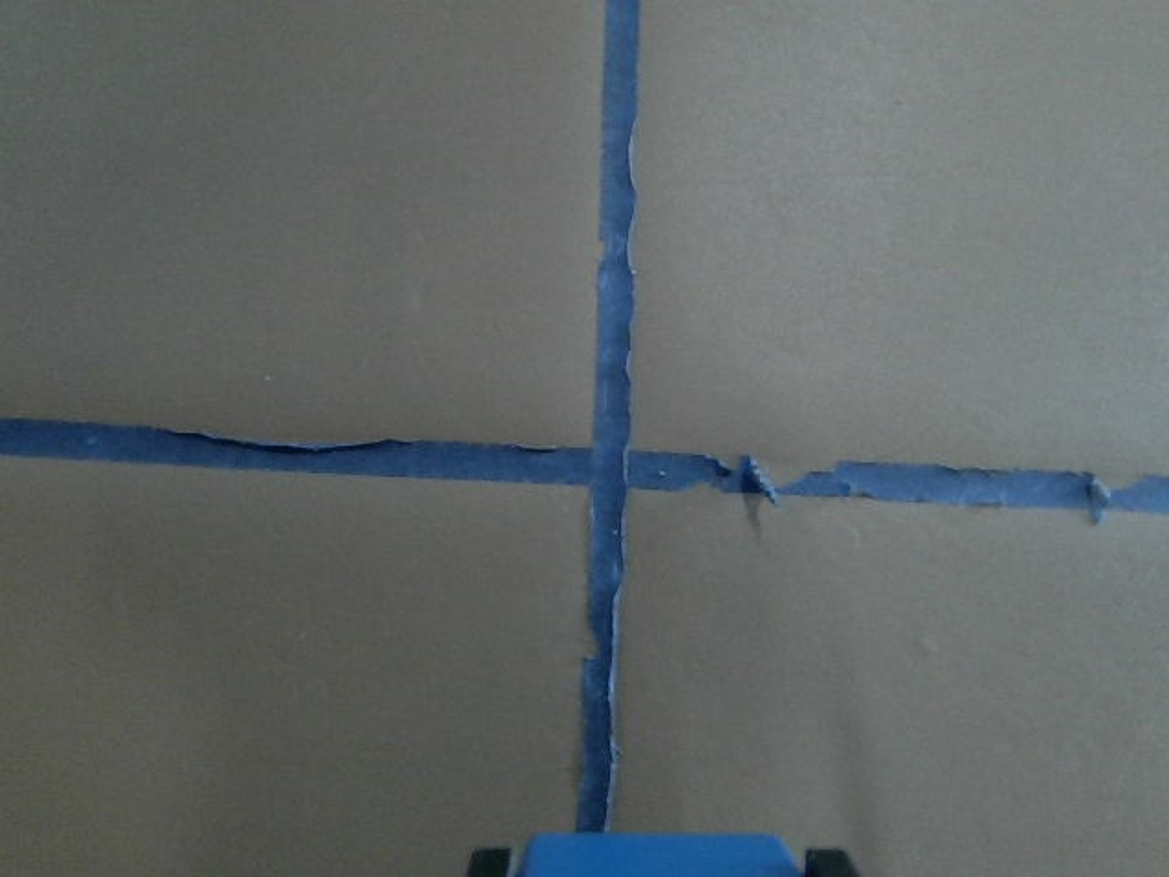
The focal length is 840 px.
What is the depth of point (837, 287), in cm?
22.6
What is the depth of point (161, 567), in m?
0.212
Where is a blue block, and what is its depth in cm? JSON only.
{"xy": [570, 850], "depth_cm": 14.6}
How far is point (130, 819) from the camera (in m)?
0.201
